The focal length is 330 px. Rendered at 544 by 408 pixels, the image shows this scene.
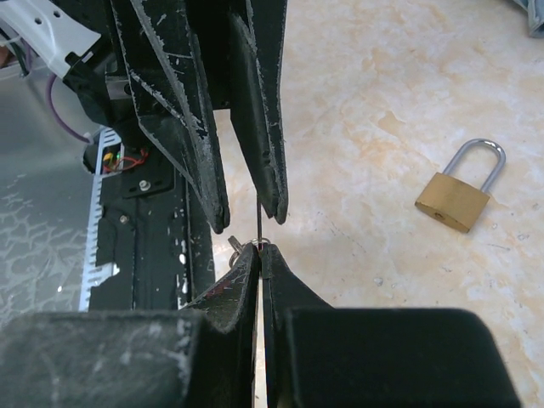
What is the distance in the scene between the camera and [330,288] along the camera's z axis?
0.332 meters

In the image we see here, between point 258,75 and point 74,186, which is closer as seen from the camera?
point 258,75

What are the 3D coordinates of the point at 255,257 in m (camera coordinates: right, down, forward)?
(-0.006, 0.019, 0.123)

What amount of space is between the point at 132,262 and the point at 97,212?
98 millimetres

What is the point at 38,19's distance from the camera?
1.032 ft

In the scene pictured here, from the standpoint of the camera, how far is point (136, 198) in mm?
428

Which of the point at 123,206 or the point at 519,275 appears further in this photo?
the point at 123,206

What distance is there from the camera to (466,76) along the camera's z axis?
42.3 centimetres

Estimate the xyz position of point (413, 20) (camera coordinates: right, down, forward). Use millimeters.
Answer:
(211, -278, 492)

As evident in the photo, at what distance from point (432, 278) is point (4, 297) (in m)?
0.481

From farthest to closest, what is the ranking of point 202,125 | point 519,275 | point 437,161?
1. point 437,161
2. point 519,275
3. point 202,125

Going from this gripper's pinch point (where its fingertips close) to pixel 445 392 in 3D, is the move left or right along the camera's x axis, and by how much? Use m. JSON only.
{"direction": "right", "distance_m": 0.019}

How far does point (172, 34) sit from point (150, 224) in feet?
1.090

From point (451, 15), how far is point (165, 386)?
0.603 m

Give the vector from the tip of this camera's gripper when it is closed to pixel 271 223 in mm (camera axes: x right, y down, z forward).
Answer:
(3, -2, 230)

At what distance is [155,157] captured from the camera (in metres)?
0.448

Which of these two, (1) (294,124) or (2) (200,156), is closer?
(2) (200,156)

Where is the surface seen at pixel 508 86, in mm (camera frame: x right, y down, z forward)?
(291, -148, 404)

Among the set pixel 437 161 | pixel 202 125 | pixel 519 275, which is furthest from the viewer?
pixel 437 161

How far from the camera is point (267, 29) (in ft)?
0.361

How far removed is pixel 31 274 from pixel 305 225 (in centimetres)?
33.9

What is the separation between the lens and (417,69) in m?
0.445

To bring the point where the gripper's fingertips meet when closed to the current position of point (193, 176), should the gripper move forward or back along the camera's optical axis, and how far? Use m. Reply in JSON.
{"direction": "back", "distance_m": 0.022}

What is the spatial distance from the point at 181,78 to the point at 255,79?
0.024 m

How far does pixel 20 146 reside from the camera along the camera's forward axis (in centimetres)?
52.3

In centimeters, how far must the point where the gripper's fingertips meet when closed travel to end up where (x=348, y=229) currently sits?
22.6

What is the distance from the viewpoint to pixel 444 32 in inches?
18.41
